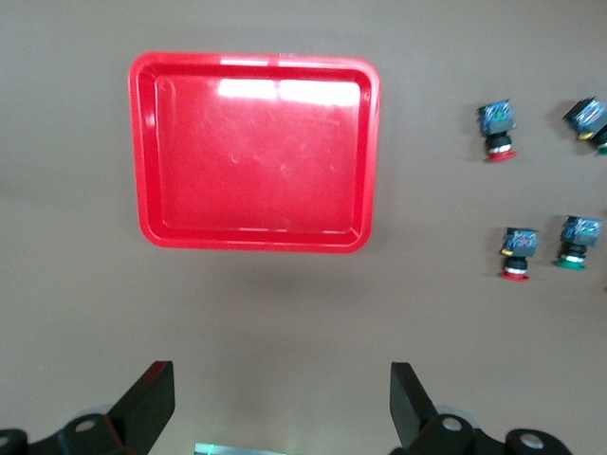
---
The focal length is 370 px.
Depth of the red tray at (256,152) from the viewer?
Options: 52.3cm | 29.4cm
52.3cm
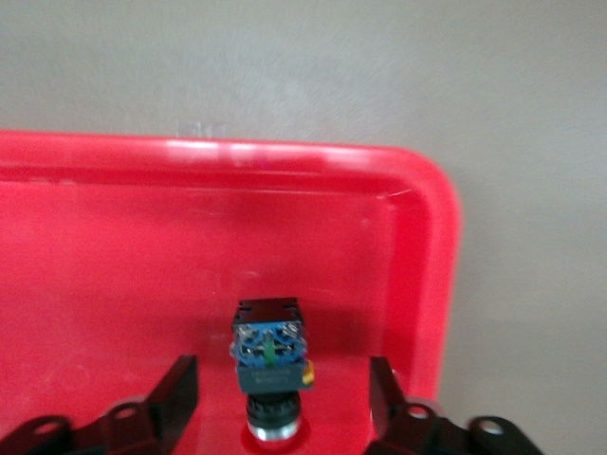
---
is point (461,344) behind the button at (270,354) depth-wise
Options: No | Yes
Yes
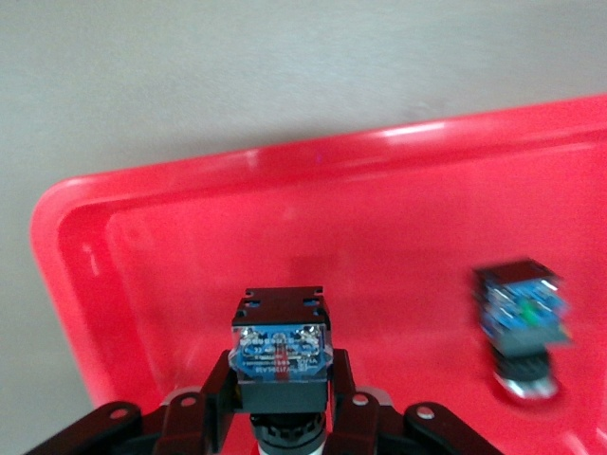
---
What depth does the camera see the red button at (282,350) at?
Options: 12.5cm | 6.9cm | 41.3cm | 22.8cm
12.5cm
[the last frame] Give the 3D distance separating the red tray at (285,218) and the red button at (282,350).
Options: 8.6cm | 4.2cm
8.6cm
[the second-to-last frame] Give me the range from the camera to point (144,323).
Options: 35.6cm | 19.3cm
19.3cm
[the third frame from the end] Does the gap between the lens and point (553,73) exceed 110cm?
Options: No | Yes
No
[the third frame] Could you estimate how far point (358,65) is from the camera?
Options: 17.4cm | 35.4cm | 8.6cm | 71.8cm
17.4cm
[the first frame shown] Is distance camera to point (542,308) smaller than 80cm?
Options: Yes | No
Yes
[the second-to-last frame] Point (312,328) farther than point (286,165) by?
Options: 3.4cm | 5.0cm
5.0cm
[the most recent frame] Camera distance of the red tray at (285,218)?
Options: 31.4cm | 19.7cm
19.7cm
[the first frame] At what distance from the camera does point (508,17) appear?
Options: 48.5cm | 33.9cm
48.5cm
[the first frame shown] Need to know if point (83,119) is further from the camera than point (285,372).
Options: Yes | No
No
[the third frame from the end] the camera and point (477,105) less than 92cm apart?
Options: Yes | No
Yes
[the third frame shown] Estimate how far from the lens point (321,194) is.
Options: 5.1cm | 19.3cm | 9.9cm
19.3cm
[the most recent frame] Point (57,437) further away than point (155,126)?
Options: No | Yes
No
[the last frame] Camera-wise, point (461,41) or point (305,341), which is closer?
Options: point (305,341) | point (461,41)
point (305,341)
